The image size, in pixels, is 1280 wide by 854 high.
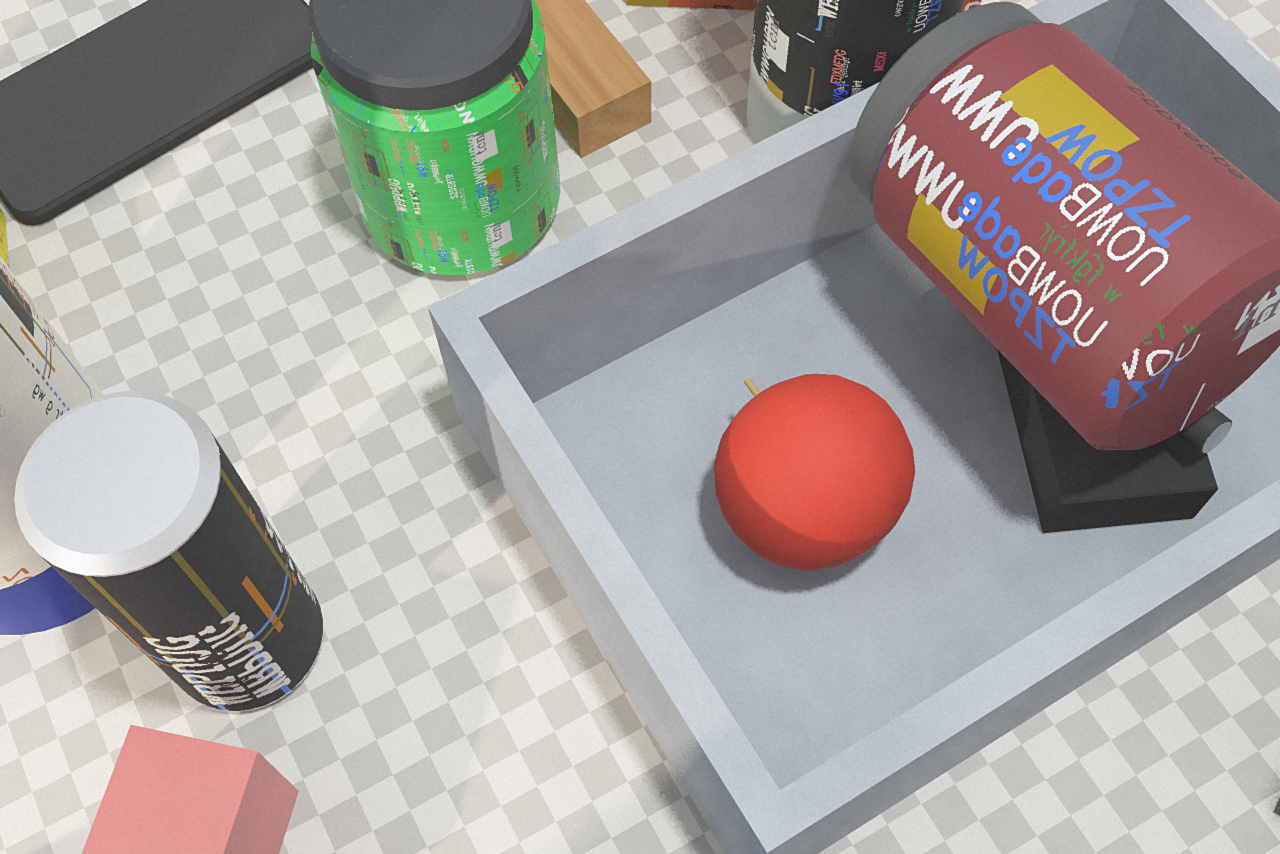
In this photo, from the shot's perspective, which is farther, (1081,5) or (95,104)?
(95,104)

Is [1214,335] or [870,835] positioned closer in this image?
[1214,335]

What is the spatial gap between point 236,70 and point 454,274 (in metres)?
0.140

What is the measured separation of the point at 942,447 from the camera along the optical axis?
19.95 inches

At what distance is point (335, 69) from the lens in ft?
1.500

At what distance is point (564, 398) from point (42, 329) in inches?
7.19

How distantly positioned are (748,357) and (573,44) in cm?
15.1

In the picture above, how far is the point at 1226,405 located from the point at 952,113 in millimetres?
170

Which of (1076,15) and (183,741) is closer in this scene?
(183,741)

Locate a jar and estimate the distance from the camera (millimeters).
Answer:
[1073, 223], 404 millimeters

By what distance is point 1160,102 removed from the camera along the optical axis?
1.757ft

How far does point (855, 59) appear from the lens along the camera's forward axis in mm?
495

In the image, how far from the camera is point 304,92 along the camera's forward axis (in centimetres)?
59.0

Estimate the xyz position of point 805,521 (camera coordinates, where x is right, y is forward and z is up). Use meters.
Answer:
(0.052, 0.437, -0.030)

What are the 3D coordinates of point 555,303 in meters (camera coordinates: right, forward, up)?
(-0.028, 0.469, 0.041)

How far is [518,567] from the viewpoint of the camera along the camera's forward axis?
1.612ft

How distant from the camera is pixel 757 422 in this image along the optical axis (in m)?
0.446

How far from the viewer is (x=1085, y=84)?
423 mm
